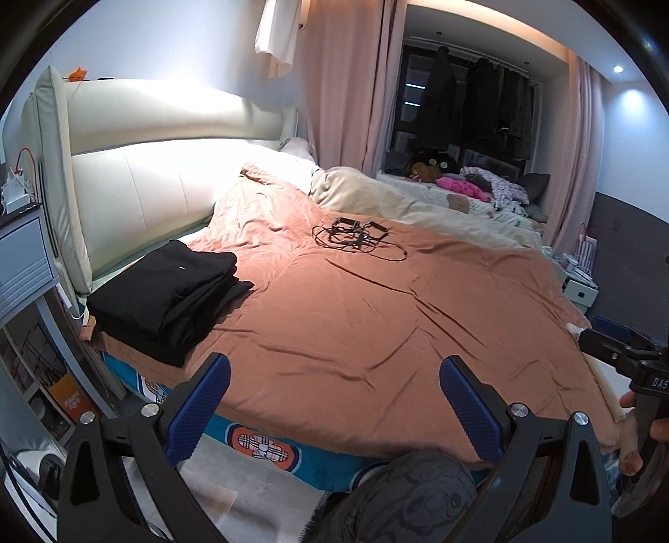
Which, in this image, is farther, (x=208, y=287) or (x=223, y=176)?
(x=223, y=176)

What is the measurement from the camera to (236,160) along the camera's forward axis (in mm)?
1091

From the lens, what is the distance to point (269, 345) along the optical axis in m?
0.463

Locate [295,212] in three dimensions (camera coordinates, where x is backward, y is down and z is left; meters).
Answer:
(-1.052, -0.298, 0.158)

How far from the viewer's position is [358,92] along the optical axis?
1.379m

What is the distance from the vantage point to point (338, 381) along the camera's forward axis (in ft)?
1.353

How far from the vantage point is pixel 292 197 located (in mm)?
1099

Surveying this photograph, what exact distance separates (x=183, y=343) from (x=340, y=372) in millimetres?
282

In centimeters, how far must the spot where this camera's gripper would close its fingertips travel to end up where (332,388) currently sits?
30.3

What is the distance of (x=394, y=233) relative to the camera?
110.0 cm

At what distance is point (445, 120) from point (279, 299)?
6.713 feet

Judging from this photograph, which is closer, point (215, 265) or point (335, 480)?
point (335, 480)

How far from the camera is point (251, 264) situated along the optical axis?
2.496 feet

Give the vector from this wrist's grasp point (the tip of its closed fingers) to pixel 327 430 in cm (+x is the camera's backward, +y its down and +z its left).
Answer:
(-20.3, 18.1, 0.8)

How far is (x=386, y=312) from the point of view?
62.4 centimetres

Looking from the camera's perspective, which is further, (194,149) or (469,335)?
(194,149)

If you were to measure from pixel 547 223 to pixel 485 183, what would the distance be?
0.627m

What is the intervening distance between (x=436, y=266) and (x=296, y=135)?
4.605 ft

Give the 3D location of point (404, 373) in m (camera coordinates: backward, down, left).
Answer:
(-0.444, 0.167, -0.133)

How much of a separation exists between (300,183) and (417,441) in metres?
1.223

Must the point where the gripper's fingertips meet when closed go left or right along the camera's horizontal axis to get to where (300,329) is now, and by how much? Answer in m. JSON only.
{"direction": "left", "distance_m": 0.067}

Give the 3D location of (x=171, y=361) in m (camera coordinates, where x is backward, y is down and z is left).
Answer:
(-0.375, 0.138, 0.286)

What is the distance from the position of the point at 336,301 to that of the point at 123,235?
2.319 ft

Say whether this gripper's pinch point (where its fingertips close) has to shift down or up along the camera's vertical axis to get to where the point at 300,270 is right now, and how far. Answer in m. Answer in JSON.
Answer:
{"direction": "up", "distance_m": 0.074}

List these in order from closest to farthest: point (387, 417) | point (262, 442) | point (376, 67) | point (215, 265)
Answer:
point (387, 417) → point (262, 442) → point (215, 265) → point (376, 67)

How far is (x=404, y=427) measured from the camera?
0.341m

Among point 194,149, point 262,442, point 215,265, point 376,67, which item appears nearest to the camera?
point 262,442
